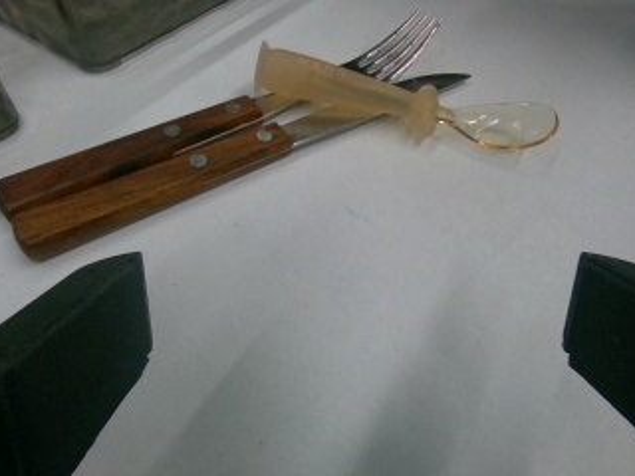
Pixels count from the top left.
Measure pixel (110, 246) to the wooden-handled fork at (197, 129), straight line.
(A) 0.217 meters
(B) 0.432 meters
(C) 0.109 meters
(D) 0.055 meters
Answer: D
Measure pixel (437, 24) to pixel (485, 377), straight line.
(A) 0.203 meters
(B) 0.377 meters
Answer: A
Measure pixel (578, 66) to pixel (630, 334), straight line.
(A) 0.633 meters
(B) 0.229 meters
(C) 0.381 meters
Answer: B
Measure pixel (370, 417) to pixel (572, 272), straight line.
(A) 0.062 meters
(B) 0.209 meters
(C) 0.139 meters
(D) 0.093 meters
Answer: D
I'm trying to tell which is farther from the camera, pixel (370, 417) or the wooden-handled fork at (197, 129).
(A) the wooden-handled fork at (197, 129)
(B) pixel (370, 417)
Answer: A
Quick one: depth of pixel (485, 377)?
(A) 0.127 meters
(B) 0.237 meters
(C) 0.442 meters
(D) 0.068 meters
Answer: A
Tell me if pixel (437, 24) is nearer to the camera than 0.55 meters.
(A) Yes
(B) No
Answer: A
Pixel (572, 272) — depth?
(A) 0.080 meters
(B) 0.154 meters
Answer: B
